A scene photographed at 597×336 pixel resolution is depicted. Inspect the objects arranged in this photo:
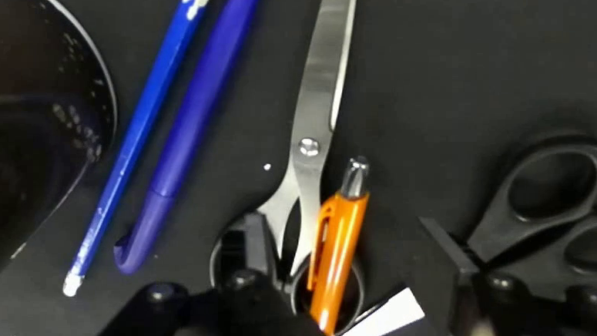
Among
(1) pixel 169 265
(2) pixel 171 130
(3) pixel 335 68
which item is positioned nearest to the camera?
(3) pixel 335 68

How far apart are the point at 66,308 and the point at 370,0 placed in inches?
8.49

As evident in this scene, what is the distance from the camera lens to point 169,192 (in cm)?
18.9

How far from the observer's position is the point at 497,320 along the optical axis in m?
0.105

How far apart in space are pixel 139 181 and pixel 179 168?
0.027 m

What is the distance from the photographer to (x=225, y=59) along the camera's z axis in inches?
6.26

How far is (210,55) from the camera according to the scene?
15.9cm

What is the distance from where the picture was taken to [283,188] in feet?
0.605

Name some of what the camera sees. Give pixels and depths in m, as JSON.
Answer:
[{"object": "blue pencil", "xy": [142, 115], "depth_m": 0.176}, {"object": "purple pen", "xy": [200, 109], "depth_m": 0.169}, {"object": "orange pen", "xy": [339, 257], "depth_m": 0.183}]

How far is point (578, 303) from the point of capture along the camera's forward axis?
122 mm

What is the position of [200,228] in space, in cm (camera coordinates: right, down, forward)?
(-3.9, 2.4, 20.7)

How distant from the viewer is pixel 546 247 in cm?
17.0

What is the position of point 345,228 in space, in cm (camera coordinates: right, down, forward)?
(1.5, 2.0, 17.6)

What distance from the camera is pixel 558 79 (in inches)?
5.94

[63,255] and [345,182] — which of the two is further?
[63,255]

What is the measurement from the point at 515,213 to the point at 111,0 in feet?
0.463

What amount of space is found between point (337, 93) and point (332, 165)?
0.027m

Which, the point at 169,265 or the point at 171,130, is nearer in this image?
the point at 171,130
